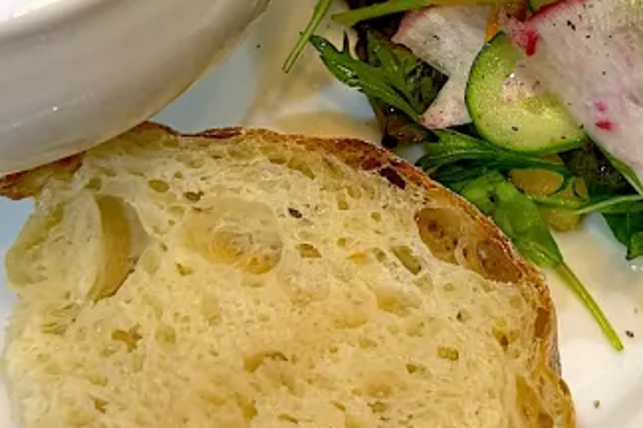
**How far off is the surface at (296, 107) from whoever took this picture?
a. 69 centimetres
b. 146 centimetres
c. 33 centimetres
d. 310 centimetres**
c

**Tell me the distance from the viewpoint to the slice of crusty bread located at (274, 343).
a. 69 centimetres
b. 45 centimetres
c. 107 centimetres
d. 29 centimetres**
d

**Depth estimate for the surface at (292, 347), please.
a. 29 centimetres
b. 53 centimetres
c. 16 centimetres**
a

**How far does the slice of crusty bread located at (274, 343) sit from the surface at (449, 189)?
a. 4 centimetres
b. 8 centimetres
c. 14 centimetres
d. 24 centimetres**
a

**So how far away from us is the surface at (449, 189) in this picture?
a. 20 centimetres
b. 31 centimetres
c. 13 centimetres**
b

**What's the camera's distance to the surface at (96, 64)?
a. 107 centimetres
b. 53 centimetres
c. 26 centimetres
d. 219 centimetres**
c

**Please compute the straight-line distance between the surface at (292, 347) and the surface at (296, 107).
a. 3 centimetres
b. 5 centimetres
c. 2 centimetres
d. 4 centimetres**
b

